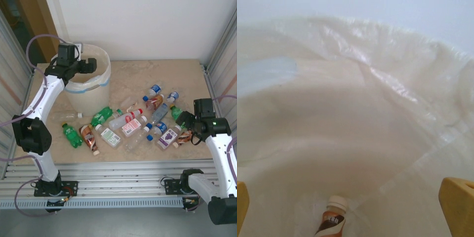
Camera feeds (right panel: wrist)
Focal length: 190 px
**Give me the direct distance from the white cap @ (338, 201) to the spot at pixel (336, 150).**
Roughly 11 cm

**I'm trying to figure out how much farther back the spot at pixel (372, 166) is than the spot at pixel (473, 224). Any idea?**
Roughly 18 cm

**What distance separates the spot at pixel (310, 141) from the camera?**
Roughly 23 cm

